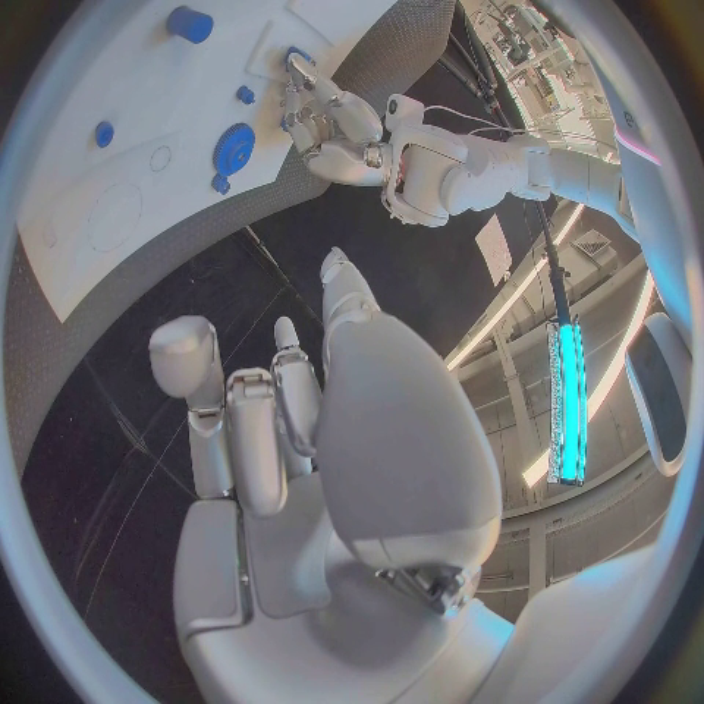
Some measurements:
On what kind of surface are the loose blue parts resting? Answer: A white sheet on a table.
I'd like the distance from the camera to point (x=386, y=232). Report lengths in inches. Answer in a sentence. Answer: Seen from the camera, point (x=386, y=232) lies at a depth of 37.4 inches.
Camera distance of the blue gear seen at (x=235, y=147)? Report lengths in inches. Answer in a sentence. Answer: The blue gear seen at (x=235, y=147) has a depth from the camera of 6.9 inches.
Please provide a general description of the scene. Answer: A wide-angle view shows a pale robotic hand in the foreground and another robotic arm reaching over a work surface. Several blue parts lie on that surface, and a dark floor is visible below. A bright cyan light and an indoor area with equipment appear on the right.
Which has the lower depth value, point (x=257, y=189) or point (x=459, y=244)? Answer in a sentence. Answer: Point (x=257, y=189) and point (x=459, y=244) differ in depth, and the closer of them is point (x=257, y=189).
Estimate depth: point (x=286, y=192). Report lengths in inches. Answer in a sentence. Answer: The camera's distance to point (x=286, y=192) comes out to 17.9 inches.
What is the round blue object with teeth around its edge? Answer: It is a gear.
